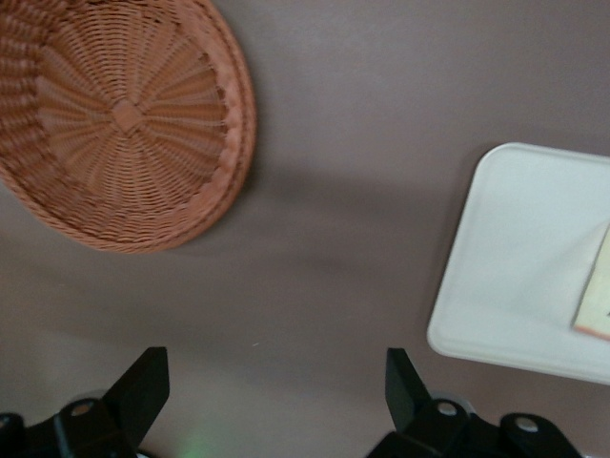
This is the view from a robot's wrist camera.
camera depth of the spot at pixel (327,256): 18 inches.
nearer to lens (the spot at pixel (25,314) / the spot at pixel (386,275)): The spot at pixel (386,275).
pixel of the tray: (524,268)
distance camera to the basket at (125,125): 16 inches.
